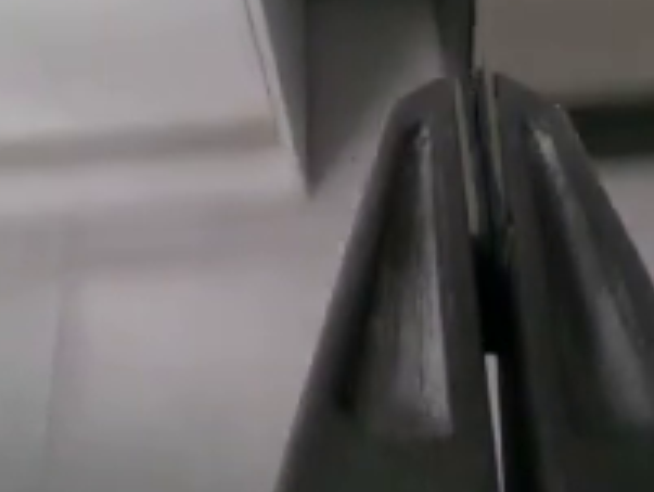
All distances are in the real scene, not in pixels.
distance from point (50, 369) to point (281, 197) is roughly 28.2 cm
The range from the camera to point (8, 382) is 106.2 cm.
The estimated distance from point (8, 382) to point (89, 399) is 8.5 cm.
